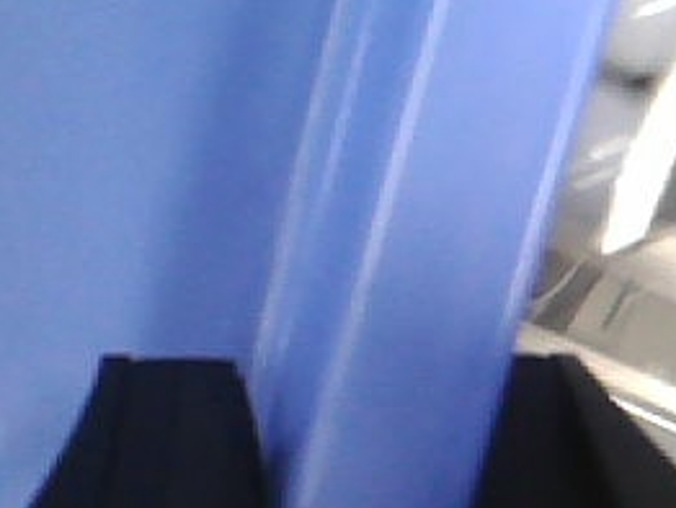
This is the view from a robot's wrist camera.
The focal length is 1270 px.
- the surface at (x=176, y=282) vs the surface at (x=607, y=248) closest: the surface at (x=176, y=282)
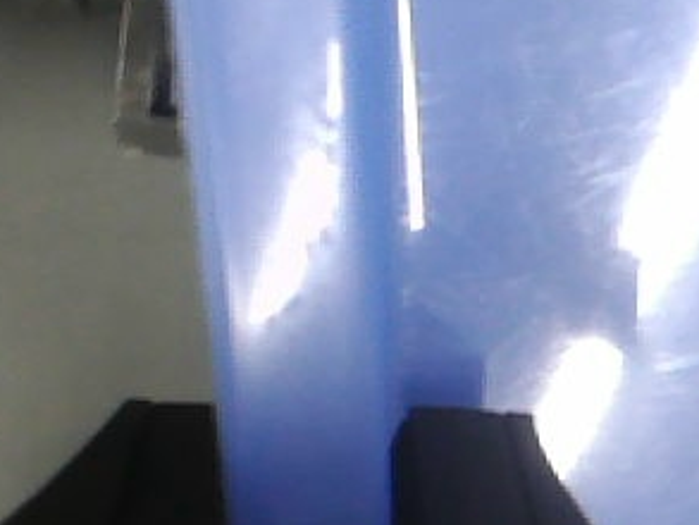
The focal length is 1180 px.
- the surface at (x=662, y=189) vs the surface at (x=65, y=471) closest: the surface at (x=65, y=471)
